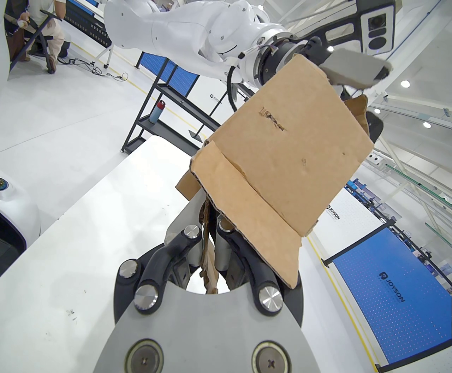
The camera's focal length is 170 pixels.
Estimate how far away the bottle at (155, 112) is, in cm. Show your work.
Real span ≈ 20.1 cm
Edge pixels: (150, 122), (163, 101)
Apparent span = sqrt((163 - 150)^2 + (122 - 101)^2) = 25 px
Distance from the camera = focal length * real span / apparent span = 170 * 20.1 / 25 = 136.7 cm
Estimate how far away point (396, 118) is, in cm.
352.3
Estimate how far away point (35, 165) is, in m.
0.839
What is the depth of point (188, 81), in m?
2.988
